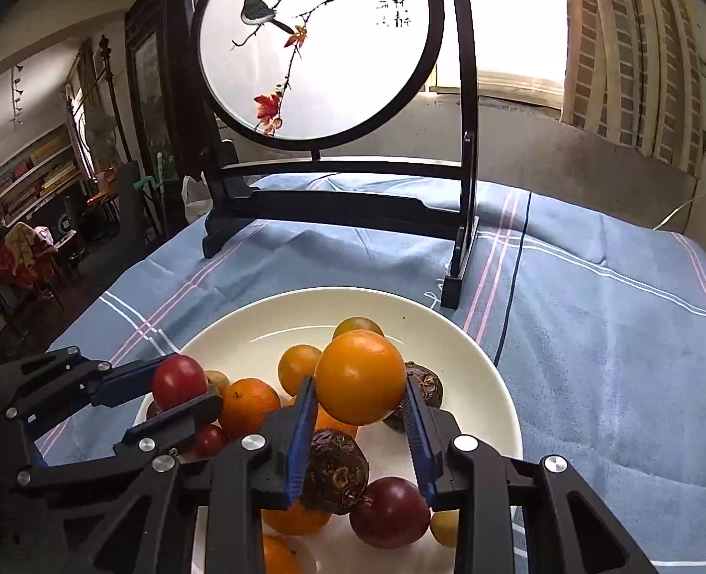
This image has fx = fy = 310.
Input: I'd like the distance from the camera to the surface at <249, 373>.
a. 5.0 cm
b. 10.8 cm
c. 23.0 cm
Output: c. 23.0 cm
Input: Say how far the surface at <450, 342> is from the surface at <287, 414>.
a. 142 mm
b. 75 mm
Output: a. 142 mm
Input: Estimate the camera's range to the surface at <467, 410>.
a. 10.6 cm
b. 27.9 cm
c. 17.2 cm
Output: c. 17.2 cm
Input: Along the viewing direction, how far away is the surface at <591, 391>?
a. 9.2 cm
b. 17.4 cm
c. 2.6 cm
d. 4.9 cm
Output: b. 17.4 cm
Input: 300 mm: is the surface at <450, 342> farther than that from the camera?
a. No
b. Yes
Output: a. No
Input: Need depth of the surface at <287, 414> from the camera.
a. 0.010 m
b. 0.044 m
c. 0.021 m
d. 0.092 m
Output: d. 0.092 m
